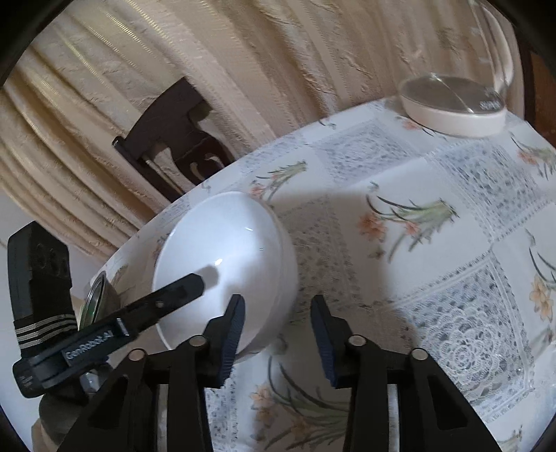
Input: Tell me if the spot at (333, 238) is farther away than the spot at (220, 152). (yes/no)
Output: No.
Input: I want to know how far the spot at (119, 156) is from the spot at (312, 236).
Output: 71.7cm.
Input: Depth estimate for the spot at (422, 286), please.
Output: 10.8cm.
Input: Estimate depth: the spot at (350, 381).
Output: 6.3cm.
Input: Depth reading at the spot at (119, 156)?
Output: 51.6cm.
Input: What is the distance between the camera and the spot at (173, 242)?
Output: 15.6cm.
